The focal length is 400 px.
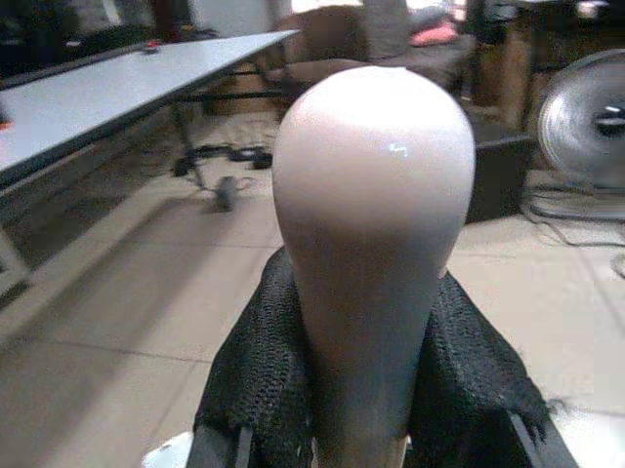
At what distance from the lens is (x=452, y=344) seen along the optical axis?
61mm

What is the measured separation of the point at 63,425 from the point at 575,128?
1567 millimetres

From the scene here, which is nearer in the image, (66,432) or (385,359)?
(385,359)

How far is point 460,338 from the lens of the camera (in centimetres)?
6.2

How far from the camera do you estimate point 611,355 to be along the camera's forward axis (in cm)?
85.4

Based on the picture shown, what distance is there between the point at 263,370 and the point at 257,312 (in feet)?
0.036

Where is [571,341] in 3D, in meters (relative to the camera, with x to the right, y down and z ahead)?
(0.581, 0.240, 0.891)

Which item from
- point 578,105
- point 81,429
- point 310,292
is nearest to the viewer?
point 310,292

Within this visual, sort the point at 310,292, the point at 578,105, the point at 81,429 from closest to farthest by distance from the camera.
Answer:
the point at 310,292 → the point at 81,429 → the point at 578,105

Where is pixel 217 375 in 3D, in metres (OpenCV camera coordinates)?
(-0.015, 0.022, 0.061)

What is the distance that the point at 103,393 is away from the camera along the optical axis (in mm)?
947

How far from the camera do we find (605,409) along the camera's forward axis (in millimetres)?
773

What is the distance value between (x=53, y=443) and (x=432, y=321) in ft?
3.559

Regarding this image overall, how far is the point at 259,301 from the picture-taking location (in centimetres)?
7.0

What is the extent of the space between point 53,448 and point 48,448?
1.1 centimetres

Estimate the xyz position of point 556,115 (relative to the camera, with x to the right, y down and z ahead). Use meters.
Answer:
(0.739, -0.367, 1.203)

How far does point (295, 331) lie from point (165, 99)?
0.821 metres

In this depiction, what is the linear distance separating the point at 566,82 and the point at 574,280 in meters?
0.603

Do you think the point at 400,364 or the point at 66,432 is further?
the point at 66,432

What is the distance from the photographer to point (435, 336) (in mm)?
63

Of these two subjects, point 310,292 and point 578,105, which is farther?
point 578,105

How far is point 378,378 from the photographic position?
6.1 cm

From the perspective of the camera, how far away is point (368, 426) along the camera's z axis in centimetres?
6.8
